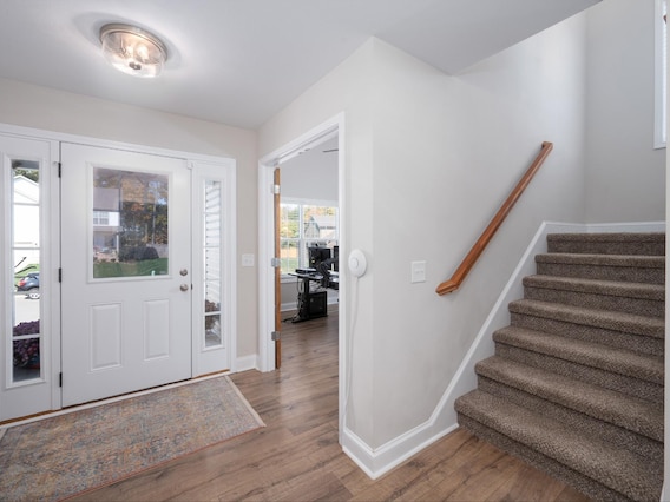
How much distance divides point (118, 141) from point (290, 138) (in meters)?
1.44

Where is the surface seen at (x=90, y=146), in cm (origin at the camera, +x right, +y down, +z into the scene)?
(-197, -84, 233)

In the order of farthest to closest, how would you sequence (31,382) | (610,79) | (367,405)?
(610,79) > (31,382) > (367,405)

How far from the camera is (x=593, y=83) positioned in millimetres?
3627

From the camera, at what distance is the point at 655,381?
171 centimetres

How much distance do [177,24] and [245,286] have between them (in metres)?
2.20

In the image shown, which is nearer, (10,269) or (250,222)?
(10,269)

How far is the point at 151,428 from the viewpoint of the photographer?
81.7 inches

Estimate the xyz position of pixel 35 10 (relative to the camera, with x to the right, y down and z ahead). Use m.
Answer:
(-1.50, -1.21, 1.44)

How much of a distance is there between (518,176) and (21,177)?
3.93 metres

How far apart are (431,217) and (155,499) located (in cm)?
221

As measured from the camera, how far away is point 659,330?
1.85 meters

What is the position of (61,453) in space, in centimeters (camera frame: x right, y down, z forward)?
(-171, 127, 181)

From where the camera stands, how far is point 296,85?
2249 millimetres

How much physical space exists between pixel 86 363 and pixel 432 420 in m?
2.65

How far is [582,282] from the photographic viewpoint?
240 cm

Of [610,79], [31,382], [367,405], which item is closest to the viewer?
[367,405]

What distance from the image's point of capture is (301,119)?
2375 mm

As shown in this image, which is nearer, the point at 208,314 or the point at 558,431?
the point at 558,431

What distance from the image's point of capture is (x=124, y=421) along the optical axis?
2141 mm

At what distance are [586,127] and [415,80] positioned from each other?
3.00m

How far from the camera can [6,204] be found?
202 cm

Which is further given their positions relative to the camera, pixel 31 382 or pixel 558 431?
pixel 31 382
